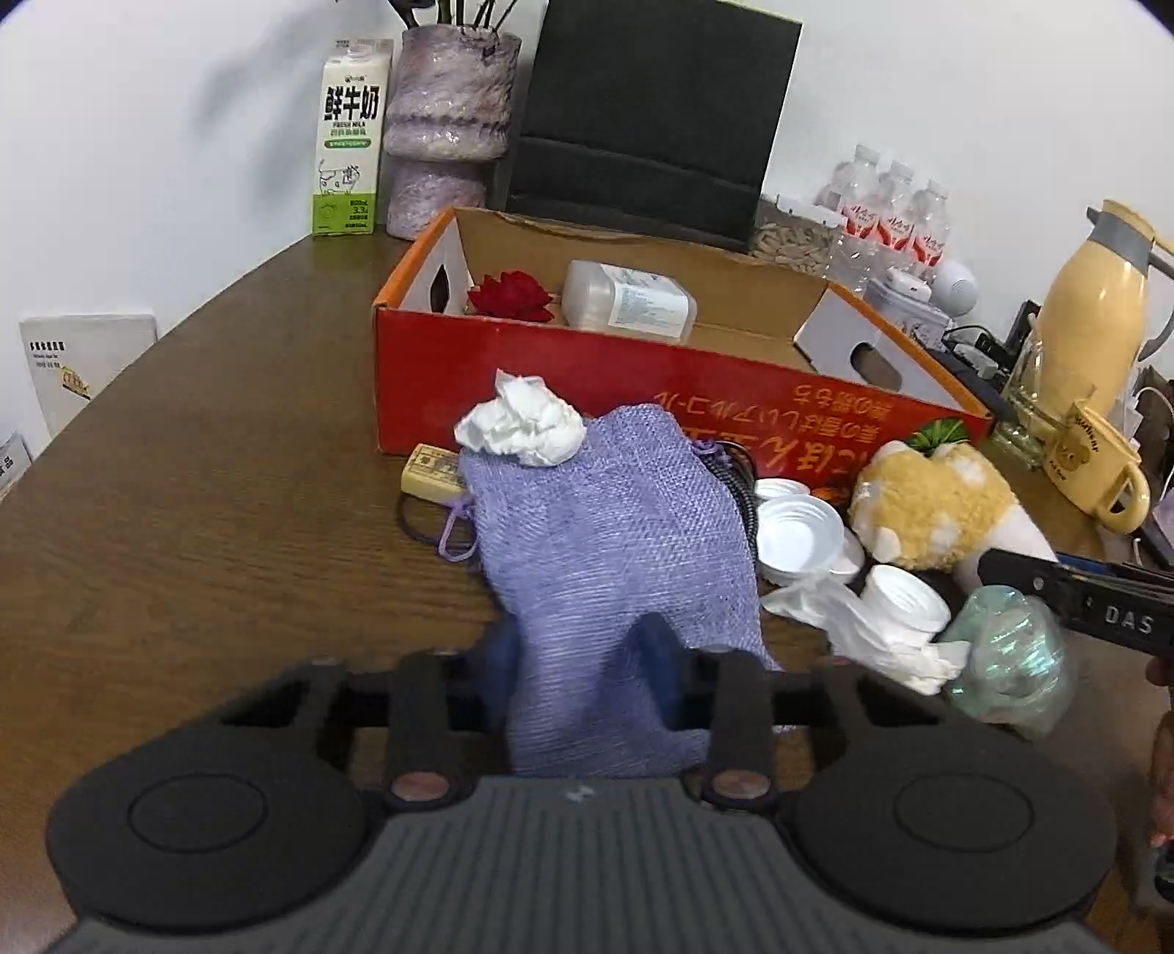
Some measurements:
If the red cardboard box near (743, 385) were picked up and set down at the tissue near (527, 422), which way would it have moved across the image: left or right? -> left
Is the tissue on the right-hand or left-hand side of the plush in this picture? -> left
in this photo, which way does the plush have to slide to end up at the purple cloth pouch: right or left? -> left
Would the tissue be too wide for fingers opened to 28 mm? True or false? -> true
